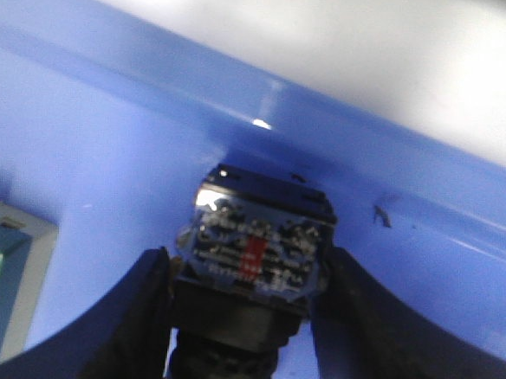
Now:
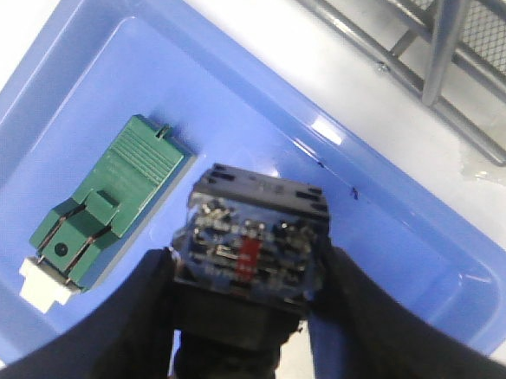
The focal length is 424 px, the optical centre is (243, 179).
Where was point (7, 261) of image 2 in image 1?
out of view
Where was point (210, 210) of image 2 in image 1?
moved
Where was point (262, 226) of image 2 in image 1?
moved
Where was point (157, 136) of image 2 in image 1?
out of view
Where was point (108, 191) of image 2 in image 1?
out of view
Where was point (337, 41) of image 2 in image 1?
out of view
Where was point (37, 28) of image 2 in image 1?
out of view
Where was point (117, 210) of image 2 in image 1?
out of view
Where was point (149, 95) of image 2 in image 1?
out of view
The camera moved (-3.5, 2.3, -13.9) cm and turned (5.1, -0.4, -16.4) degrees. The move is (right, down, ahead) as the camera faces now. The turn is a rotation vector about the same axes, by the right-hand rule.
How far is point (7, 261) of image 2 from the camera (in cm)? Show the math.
In image 1: out of view, so can't triangulate
Estimated depth ≈ 31.6 cm
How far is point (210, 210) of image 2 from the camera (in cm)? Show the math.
In image 1: it moved, so can't triangulate
Estimated depth ≈ 10.7 cm
